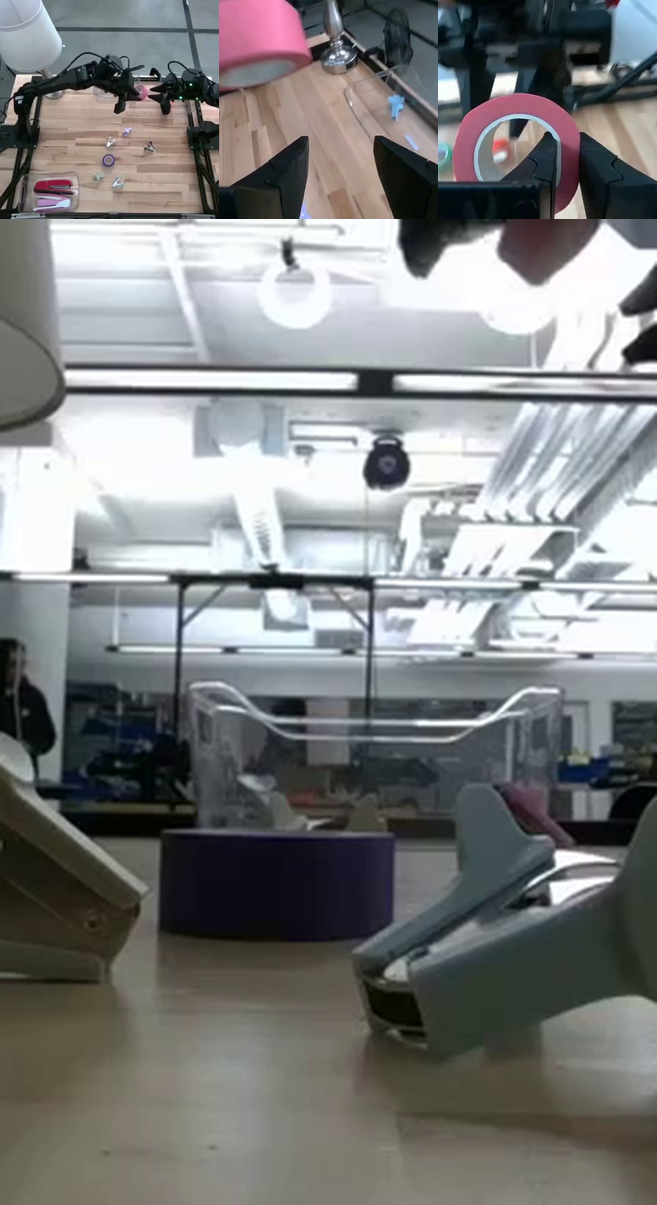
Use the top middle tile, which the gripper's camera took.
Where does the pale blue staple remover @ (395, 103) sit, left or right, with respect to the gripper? right
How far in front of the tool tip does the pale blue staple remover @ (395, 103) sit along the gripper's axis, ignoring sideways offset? around 33.9 cm
